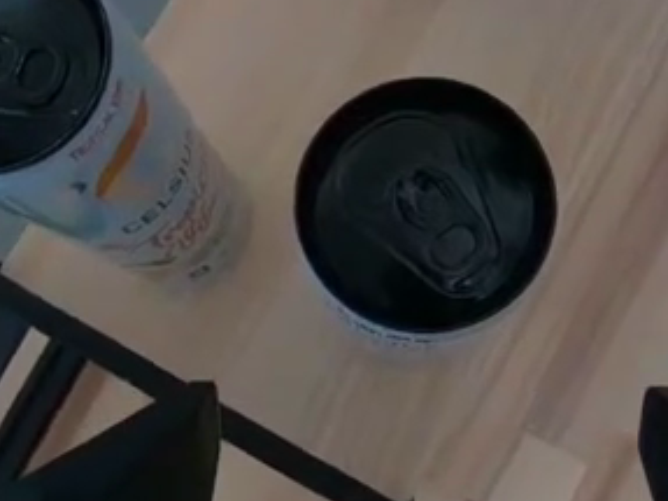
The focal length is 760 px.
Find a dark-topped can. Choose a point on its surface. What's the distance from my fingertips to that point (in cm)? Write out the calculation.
Where the fingertips would meet: pixel (451, 428), depth ~ 11.0 cm
Dark-topped can: pixel (22, 94), depth ~ 16.3 cm
Forward = object depth - fingertip depth = 16.3 - 11.0 = 5.3 cm
Right of the fingertips ~ -8.8 cm
Down from the fingertips ~ -6.3 cm
Straight-line distance = sqrt(forward**2 + right**2 + down**2) = sqrt(5.3**2 + (-8.8)**2 + (-6.3)**2) = 12.1 cm
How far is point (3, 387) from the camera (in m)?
0.448
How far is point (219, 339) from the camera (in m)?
0.308
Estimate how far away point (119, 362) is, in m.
0.275
